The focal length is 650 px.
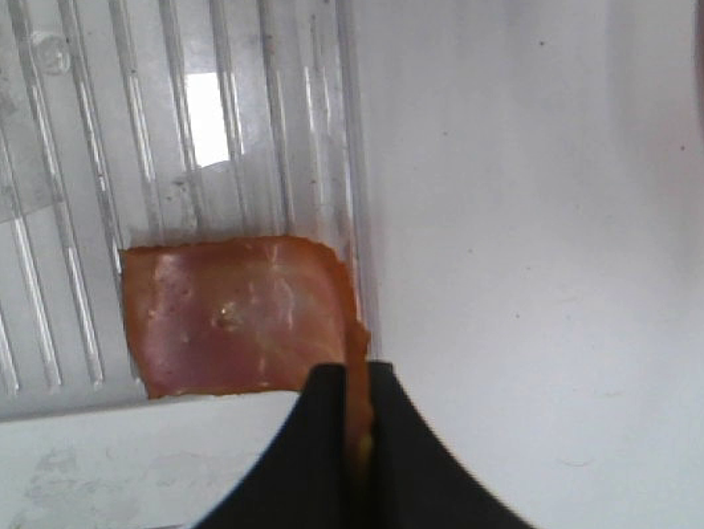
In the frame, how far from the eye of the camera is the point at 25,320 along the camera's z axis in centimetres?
17.2

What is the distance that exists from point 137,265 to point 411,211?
71 mm

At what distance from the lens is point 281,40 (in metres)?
0.155

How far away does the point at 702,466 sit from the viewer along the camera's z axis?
20.5 cm

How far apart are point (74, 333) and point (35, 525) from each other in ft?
0.201

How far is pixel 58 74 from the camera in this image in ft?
0.504

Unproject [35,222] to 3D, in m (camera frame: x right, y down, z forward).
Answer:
(-0.079, -0.011, 0.164)

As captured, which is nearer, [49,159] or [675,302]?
[49,159]

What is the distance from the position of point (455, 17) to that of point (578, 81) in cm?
3.6

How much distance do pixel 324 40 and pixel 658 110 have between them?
88mm

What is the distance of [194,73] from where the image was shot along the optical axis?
6.15 inches

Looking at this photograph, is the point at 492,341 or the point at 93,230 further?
the point at 492,341

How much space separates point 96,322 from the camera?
0.174m

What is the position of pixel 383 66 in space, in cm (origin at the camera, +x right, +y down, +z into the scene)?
(0.8, -4.9, 16.0)

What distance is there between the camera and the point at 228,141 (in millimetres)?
162

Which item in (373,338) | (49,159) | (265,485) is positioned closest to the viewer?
(265,485)

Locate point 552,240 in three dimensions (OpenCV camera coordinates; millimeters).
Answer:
(54, -7, 178)

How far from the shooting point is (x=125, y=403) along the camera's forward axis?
18.2cm

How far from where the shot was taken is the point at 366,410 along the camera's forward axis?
99 mm

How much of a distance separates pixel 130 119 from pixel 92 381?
0.071 metres

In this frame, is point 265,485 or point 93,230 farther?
point 93,230

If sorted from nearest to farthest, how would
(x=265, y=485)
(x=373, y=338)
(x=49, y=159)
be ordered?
(x=265, y=485) → (x=49, y=159) → (x=373, y=338)

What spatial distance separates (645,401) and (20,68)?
0.190 meters
